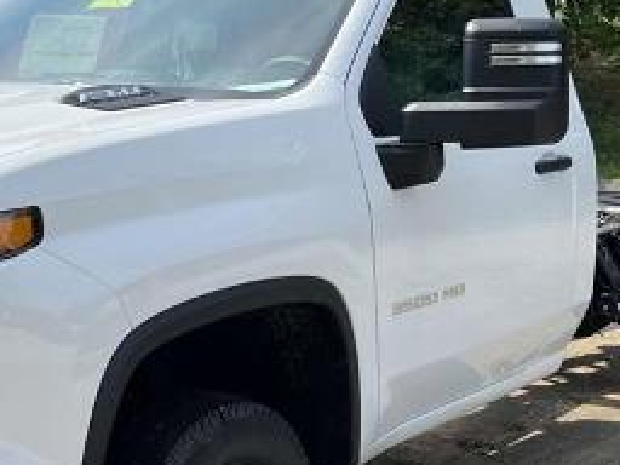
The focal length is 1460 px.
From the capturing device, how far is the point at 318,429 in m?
4.00

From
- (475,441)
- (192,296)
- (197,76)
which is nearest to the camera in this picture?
(192,296)

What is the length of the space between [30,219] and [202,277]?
519 mm

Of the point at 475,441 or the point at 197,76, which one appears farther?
the point at 475,441

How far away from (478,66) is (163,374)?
1115 millimetres

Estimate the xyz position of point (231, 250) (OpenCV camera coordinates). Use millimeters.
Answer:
(-185, 43, 3423)

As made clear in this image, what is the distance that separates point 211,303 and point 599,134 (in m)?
16.1

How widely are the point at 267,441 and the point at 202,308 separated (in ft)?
1.49

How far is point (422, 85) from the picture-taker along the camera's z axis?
4444 millimetres

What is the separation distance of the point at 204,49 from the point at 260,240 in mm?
928

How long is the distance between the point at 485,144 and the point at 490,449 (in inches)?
109

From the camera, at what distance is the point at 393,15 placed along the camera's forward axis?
435 centimetres

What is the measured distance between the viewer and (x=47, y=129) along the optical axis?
3.29 m

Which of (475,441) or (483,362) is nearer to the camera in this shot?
(483,362)

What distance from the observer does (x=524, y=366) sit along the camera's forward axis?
16.6 feet

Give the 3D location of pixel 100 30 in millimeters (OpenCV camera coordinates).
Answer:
(-646, -626, 4475)

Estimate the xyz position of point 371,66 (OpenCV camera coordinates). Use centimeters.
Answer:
(17, -47, 416)

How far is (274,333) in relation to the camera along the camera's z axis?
3.90 m

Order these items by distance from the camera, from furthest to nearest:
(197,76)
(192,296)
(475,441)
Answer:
(475,441), (197,76), (192,296)

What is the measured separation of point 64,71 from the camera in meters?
4.39

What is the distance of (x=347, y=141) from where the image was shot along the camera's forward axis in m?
3.93

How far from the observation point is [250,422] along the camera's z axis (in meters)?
3.55
